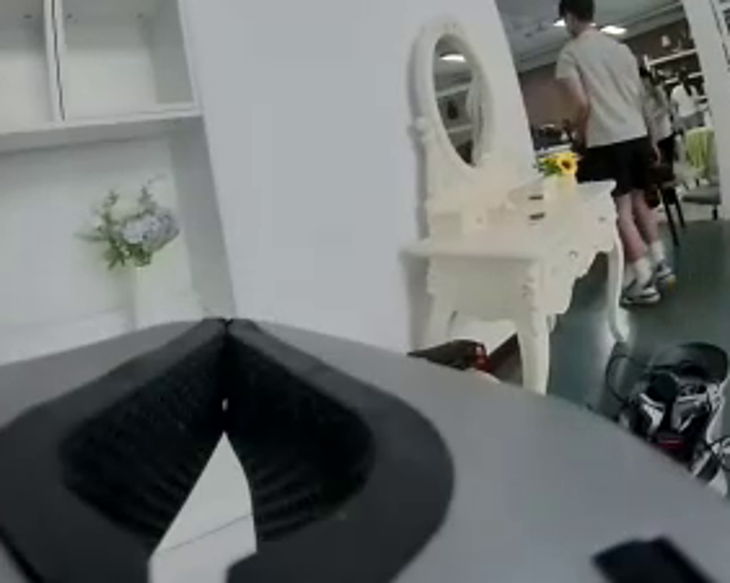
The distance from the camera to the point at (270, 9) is 0.955m.
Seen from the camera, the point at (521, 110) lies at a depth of 2.045m.
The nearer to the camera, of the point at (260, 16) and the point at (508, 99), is the point at (260, 16).
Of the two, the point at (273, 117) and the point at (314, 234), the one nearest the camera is the point at (273, 117).
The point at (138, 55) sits 0.742m from the camera.
